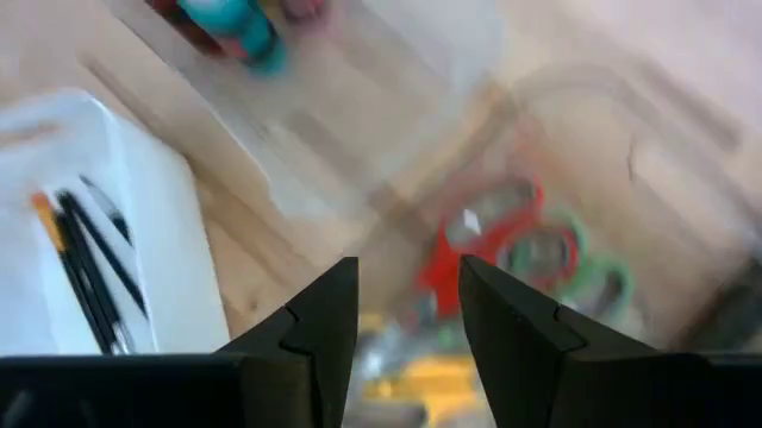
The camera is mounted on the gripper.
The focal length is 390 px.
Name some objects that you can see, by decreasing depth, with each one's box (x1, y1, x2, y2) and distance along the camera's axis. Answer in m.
1. black pen: [80, 175, 131, 244], 0.278 m
2. clear plastic bin: [110, 0, 504, 219], 0.276 m
3. white plastic bin: [0, 89, 229, 355], 0.264 m
4. red scissors: [418, 176, 544, 317], 0.259 m
5. clear plastic bin: [349, 65, 760, 409], 0.254 m
6. green scissors: [558, 256, 635, 326], 0.247 m
7. yellow scissors: [363, 355, 487, 427], 0.245 m
8. black plastic object: [677, 260, 762, 352], 0.230 m
9. teal paint bottle: [180, 0, 286, 75], 0.217 m

